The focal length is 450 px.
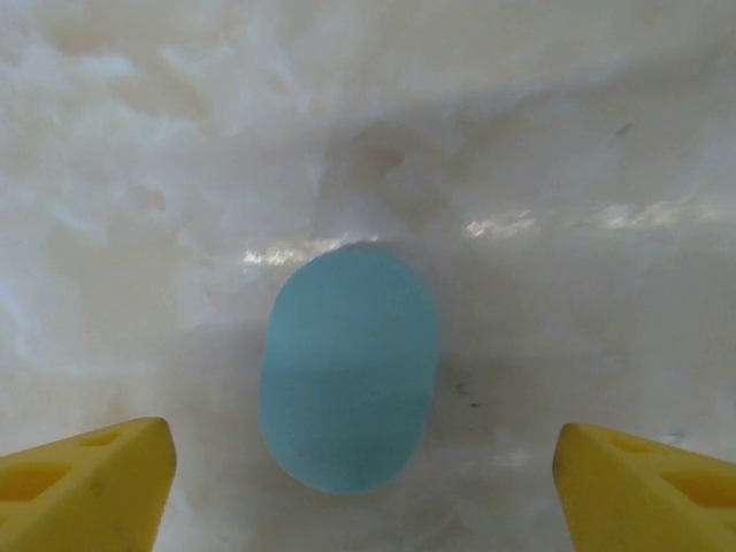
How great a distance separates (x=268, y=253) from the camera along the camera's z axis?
5.08 inches

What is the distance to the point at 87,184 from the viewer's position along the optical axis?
0.132 meters

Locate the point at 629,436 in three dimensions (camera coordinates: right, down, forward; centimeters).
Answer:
(4.9, 2.9, 8.2)

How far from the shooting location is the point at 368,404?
105 millimetres

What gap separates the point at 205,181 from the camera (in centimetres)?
12.9

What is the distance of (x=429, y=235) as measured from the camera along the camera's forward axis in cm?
12.4

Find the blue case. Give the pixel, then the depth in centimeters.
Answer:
[347, 370], 10.5 centimeters

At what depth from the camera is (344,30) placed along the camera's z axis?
0.119 m

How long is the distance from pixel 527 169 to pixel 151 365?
122 mm

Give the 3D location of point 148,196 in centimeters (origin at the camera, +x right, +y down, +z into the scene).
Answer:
(-6.1, -2.4, 13.1)

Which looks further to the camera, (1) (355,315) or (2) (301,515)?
(2) (301,515)

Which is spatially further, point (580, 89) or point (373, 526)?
point (373, 526)

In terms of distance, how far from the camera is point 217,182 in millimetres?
128

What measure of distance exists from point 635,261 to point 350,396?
0.083 m

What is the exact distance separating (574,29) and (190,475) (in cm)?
16.7

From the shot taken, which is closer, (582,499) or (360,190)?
(582,499)

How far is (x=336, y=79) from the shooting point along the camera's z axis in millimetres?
121

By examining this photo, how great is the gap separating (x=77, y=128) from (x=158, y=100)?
2.6 cm
